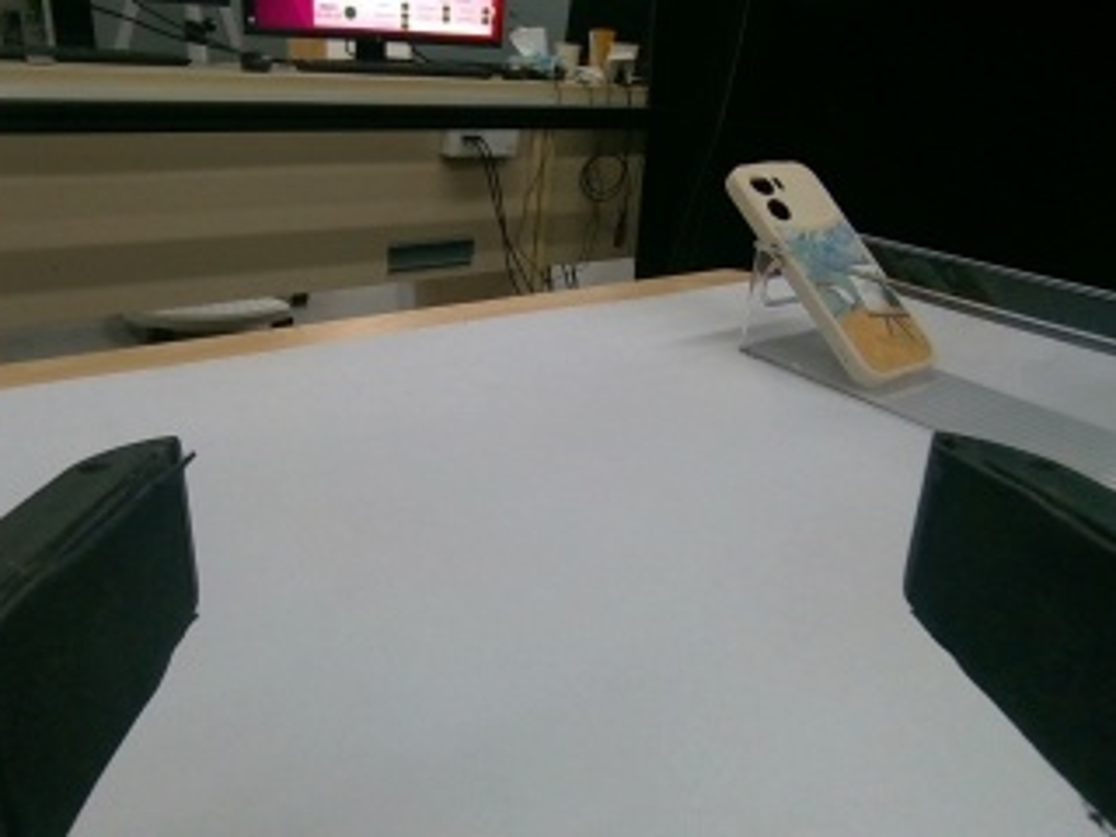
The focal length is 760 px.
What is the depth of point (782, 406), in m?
0.432
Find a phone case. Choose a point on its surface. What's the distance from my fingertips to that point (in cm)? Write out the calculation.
Where the fingertips would meet: at (533, 468), depth ≈ 11.4 cm
Phone case: at (870, 329), depth ≈ 46.1 cm
Ahead = object depth - fingertip depth = 46.1 - 11.4 = 34.7 cm
Right of the fingertips ≈ 23.5 cm
Down from the fingertips ≈ -6.2 cm
Straight-line distance = √(ahead² + right² + down²) = √(34.7² + 23.5² + (-6.2)²) = 42.4 cm
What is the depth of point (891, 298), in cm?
48.6
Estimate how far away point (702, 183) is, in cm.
149.8
